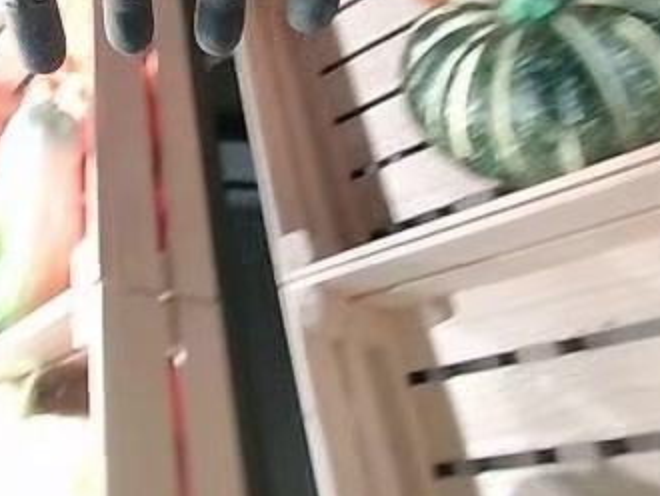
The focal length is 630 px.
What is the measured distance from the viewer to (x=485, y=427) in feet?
1.943

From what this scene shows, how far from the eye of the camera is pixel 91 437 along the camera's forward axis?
44.9 centimetres

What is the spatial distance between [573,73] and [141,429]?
385 millimetres

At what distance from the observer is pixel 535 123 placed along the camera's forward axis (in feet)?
1.543

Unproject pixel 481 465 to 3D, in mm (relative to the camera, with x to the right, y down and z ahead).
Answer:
(118, 177, 587)

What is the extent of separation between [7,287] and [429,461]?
0.435 metres

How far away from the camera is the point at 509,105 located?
478 mm

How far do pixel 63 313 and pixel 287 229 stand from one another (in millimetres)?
216

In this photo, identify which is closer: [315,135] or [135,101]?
[135,101]

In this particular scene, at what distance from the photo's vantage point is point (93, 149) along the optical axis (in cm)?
52.5

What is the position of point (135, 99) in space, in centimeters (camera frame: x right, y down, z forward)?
(-18.6, -14.5, 58.8)

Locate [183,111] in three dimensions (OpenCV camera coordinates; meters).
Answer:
(-0.148, -0.141, 0.633)

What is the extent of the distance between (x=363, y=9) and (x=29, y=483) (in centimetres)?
61.8

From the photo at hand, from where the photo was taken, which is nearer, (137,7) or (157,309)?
(137,7)

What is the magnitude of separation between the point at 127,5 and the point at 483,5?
0.442 meters

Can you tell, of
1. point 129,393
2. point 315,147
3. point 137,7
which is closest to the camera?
point 137,7

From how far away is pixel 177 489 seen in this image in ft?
1.506

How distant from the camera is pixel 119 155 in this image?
54.3 centimetres

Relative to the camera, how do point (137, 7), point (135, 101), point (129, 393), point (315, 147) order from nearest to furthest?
point (137, 7) < point (129, 393) < point (135, 101) < point (315, 147)

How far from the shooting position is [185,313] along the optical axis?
20.70 inches

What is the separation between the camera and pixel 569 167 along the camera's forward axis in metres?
0.476

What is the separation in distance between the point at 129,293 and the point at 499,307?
1.059 ft
